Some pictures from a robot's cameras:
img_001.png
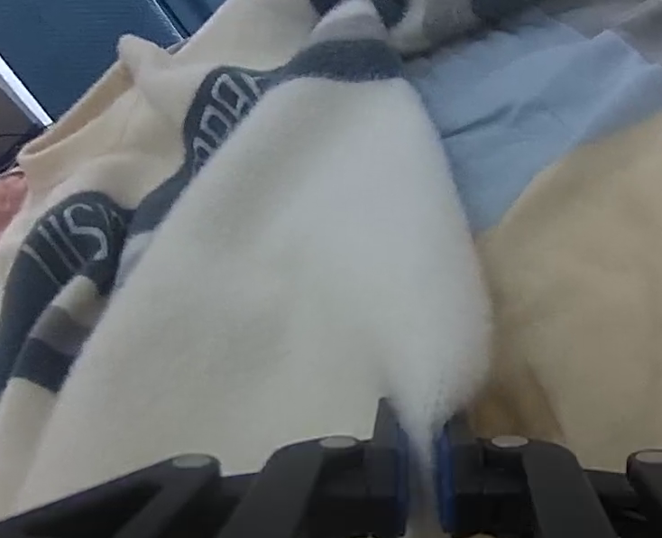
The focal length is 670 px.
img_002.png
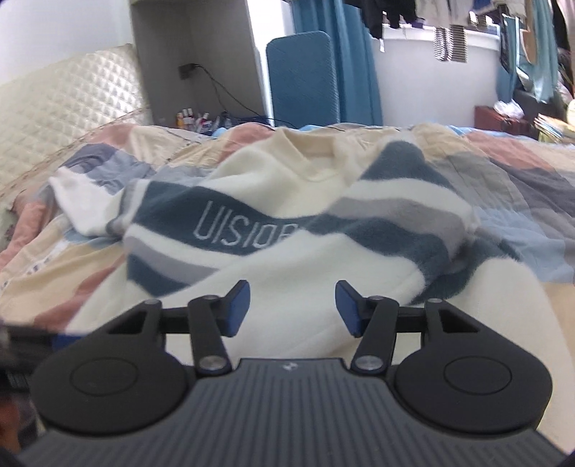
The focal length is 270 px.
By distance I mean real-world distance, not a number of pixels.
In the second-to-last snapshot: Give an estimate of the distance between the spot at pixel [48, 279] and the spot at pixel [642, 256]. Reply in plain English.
Straight-line distance, the spot at pixel [48, 279] to the spot at pixel [642, 256]: 0.405 m.
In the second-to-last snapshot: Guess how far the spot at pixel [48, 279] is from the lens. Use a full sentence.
The photo places the spot at pixel [48, 279] at a depth of 0.467 m.
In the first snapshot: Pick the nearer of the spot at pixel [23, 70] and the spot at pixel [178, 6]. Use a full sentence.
Of the spot at pixel [23, 70] and the spot at pixel [178, 6], the shallower in depth is the spot at pixel [23, 70].
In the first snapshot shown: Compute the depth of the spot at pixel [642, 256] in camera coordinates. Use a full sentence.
In camera coordinates, the spot at pixel [642, 256] has a depth of 0.221 m.
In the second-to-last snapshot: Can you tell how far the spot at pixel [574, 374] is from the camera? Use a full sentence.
The spot at pixel [574, 374] sits 0.212 m from the camera.
